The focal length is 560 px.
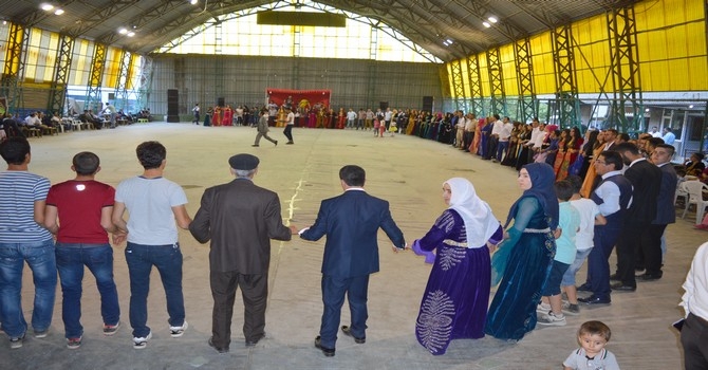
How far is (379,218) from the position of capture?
3465 millimetres

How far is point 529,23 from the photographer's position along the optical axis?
20.9 m

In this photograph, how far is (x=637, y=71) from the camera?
50.8 feet

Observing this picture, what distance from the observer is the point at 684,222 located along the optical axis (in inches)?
356

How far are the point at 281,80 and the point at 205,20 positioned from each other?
18.9ft

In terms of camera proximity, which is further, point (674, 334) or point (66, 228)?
point (674, 334)

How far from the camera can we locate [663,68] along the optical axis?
14766mm

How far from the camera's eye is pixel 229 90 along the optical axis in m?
35.6

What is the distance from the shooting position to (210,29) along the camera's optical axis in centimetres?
3441

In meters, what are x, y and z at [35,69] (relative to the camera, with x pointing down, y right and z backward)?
(-4.70, -12.93, -22.89)

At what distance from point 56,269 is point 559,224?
11.4 feet

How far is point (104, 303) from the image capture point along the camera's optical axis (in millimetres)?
3604

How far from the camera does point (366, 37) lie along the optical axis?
34.7 meters

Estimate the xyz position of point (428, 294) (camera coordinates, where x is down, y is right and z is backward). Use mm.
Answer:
(709, 483, -3658)

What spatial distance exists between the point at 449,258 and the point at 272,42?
108 ft

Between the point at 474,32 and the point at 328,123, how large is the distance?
1122 centimetres

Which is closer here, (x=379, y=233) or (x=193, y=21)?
(x=379, y=233)

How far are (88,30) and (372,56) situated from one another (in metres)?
16.7

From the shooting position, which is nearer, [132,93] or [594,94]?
[594,94]

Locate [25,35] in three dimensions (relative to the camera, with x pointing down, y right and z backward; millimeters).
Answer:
(-5558, -12197, -20969)

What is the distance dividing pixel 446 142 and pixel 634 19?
935cm

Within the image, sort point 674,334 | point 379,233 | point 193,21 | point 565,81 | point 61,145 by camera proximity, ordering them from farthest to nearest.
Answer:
1. point 193,21
2. point 565,81
3. point 61,145
4. point 379,233
5. point 674,334

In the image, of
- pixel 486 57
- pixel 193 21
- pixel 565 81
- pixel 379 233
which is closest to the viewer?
pixel 379 233
